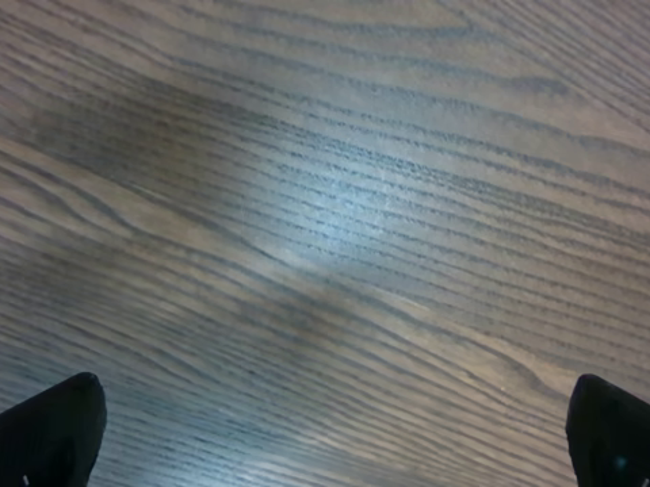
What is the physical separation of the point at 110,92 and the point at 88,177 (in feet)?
0.108

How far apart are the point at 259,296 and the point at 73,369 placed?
0.251 feet

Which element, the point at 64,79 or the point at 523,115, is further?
the point at 523,115

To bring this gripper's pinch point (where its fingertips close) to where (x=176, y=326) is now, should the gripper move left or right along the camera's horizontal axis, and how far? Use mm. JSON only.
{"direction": "left", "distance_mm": 60}

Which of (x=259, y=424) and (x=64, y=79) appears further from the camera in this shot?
(x=259, y=424)

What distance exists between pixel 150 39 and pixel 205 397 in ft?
0.466

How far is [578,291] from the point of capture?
0.685ft

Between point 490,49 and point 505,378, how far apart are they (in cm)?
15.0

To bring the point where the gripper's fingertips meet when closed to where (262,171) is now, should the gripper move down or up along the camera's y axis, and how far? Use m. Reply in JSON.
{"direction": "up", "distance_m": 0.063}

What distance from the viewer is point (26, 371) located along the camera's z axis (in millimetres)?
168

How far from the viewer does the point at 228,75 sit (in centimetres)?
17.2

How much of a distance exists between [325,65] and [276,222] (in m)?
0.067

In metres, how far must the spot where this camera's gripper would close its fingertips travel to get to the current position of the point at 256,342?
0.093

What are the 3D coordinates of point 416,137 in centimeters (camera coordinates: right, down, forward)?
(3.9, -4.6, 18.8)

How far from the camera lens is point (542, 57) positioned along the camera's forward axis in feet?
0.642

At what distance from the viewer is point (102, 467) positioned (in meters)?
0.176

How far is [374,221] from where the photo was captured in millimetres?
188

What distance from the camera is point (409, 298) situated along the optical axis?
193 millimetres

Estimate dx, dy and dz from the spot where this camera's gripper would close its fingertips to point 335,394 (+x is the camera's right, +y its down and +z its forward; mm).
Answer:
(4, 32, 96)

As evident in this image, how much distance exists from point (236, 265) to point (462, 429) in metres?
0.130

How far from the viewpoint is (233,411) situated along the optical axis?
0.184 metres

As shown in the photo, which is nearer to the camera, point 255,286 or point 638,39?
point 255,286

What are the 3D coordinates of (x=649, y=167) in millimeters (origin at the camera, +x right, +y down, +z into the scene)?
(159, -37, 210)

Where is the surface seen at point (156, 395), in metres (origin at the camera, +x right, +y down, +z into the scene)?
(-0.068, 0.062, 0.177)

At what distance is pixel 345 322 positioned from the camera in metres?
0.189
